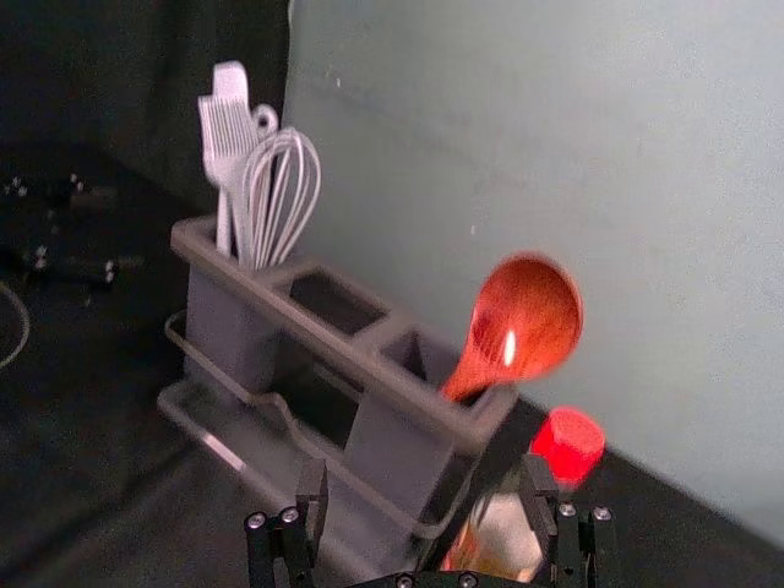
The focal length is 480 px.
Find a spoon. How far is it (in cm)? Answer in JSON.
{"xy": [527, 317], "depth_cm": 26.2}
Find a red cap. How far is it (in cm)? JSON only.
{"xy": [570, 440], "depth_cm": 23.0}
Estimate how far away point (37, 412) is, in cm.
35.3
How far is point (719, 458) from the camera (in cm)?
74.0
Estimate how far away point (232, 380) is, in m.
0.334
